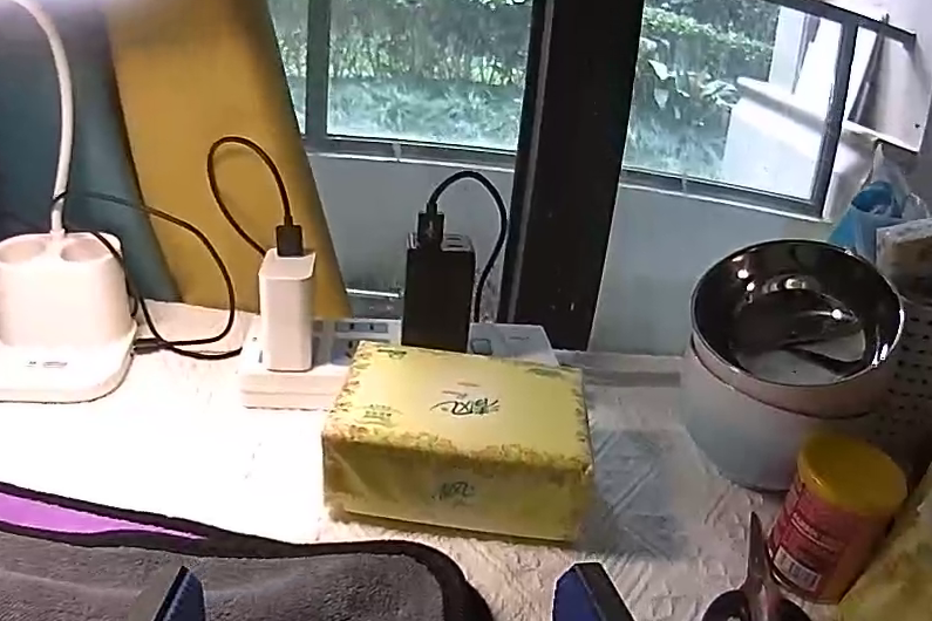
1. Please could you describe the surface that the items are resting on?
They are resting on a surface with a white, wrinkled covering.
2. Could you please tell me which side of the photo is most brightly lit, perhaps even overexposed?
The left side is the brightest, with the white surface there looking washed out.
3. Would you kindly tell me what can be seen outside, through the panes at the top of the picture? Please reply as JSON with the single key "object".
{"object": "green plants"}
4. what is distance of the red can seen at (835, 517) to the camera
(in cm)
26.7
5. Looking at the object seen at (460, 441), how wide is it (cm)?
11.8
